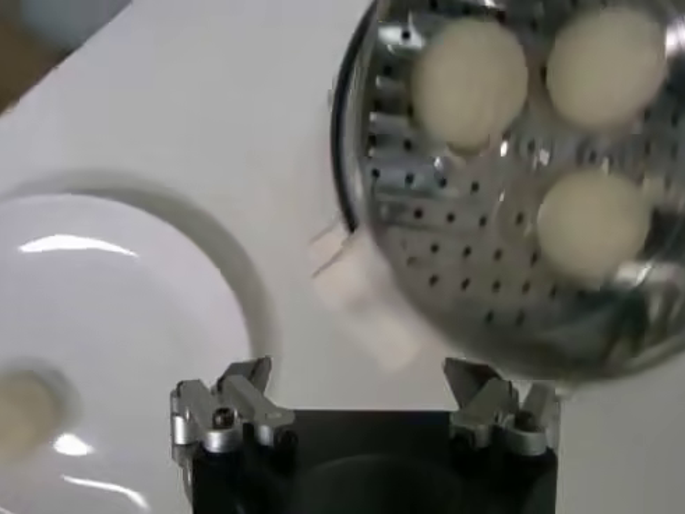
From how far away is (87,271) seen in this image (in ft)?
1.390

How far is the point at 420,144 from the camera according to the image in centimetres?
32.1

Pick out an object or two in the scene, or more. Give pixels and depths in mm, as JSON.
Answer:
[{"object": "plate", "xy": [96, 321], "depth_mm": 432}, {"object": "steamer", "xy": [472, 238], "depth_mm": 338}]

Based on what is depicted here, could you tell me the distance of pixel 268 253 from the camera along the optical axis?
17.92 inches

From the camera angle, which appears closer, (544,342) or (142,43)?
(544,342)

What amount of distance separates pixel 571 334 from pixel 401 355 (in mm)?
188

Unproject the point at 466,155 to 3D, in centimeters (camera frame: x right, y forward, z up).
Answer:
(8.8, 32.8, 7.1)

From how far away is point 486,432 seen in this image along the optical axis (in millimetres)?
149

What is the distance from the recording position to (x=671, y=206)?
14.03 inches

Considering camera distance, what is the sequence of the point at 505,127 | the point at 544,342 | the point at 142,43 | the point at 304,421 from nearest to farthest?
1. the point at 304,421
2. the point at 505,127
3. the point at 544,342
4. the point at 142,43

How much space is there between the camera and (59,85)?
1.329 feet

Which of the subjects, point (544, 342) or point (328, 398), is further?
point (328, 398)

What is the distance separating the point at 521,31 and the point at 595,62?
0.055m

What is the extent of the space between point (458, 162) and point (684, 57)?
0.185m

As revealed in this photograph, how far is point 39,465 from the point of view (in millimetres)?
437

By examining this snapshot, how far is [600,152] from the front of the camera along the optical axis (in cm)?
34.4

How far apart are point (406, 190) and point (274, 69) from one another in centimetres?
20.3

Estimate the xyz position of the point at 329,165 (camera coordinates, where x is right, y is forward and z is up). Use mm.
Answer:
(-12, 455, 89)
